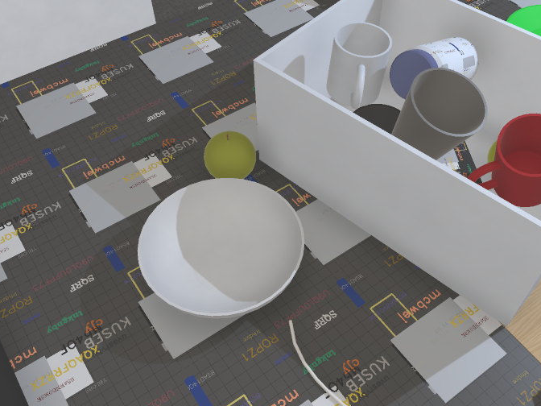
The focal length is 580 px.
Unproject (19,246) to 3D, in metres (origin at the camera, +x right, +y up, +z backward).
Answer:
(-0.310, -0.054, -0.729)

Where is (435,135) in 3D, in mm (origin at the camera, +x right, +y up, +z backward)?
(171, 70, -601)

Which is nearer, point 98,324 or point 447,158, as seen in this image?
point 98,324

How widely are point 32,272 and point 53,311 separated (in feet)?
0.21

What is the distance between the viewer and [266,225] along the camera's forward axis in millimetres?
718

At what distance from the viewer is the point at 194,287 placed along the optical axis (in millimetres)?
680

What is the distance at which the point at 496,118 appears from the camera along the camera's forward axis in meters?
0.80

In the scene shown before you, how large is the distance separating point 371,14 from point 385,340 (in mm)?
452

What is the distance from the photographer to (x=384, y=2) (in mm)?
818

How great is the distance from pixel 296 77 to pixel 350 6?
0.390ft

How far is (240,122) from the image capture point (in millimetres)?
856

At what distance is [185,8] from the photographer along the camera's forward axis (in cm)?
256.0

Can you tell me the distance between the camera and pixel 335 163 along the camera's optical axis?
2.248 ft

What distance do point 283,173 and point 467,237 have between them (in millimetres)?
274

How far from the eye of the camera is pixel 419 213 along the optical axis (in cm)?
63.0

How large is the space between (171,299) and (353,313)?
0.673 ft

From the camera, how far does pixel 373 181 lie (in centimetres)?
65.4

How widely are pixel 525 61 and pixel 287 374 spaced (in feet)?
1.56

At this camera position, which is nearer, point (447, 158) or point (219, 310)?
point (219, 310)

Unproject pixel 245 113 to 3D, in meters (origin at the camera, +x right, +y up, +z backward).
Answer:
(-0.036, 0.134, -0.868)
